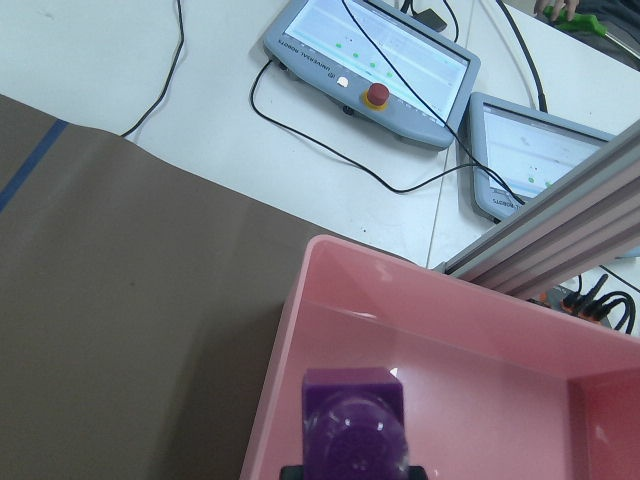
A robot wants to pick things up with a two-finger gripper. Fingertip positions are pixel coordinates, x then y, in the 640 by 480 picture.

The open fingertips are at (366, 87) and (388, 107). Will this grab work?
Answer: Yes

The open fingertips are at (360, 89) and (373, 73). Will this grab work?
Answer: No

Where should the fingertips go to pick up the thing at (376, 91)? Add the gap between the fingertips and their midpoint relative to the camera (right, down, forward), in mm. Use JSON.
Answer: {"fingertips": [[360, 89], [391, 107]], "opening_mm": 49, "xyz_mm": [76, -199, 640]}

